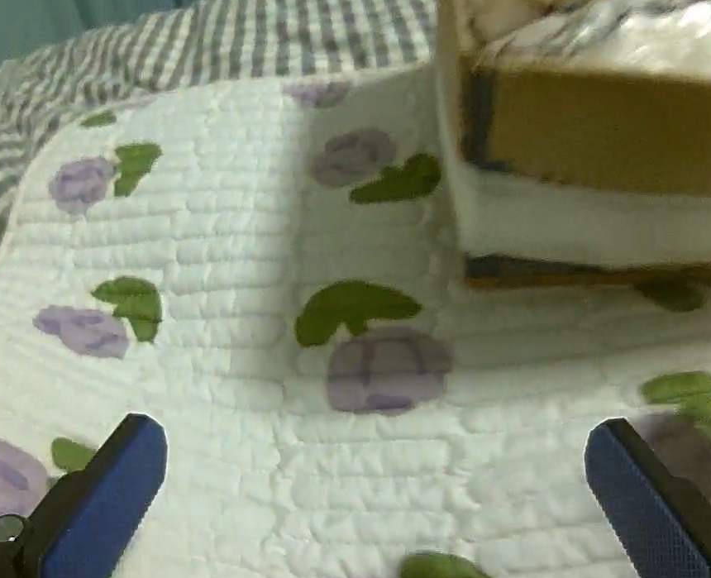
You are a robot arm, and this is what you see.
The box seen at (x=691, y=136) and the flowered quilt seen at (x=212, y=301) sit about 8 in from each other.
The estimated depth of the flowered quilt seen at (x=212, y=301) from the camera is 9 in.
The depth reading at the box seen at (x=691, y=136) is 5 in.
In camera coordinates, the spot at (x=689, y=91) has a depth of 4 in.
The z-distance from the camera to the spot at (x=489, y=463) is 7 in.
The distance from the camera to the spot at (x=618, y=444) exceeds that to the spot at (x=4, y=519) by 1 in.
